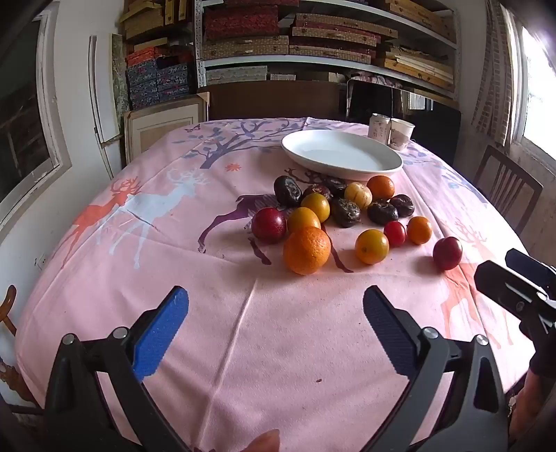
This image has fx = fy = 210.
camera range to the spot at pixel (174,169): 39.1 cm
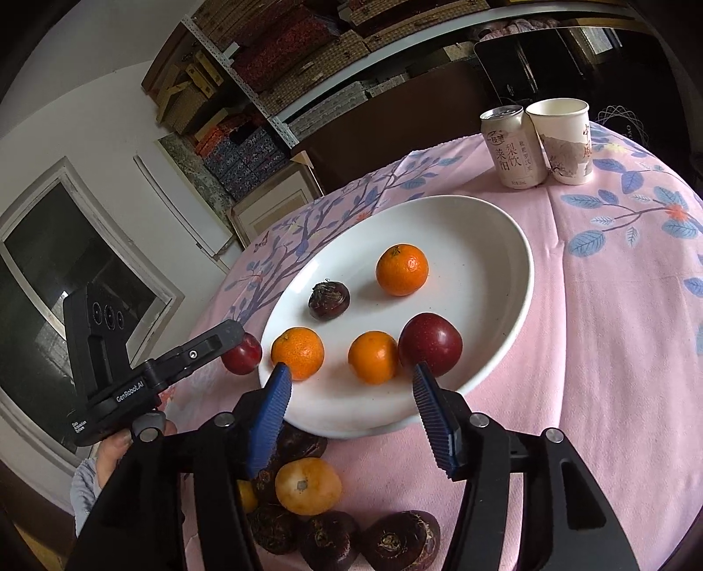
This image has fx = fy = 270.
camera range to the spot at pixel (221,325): 16.8 cm
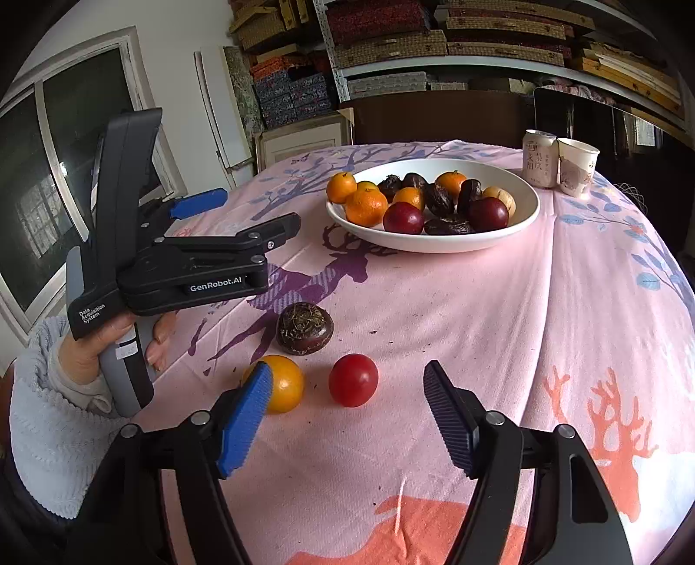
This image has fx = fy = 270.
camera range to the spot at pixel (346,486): 11.3 cm
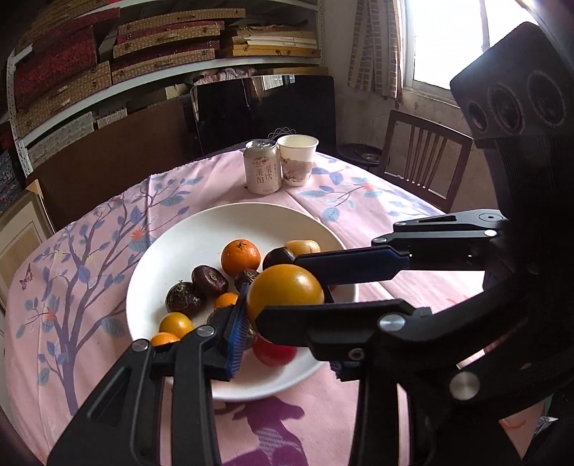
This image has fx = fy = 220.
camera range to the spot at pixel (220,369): 6.3 cm
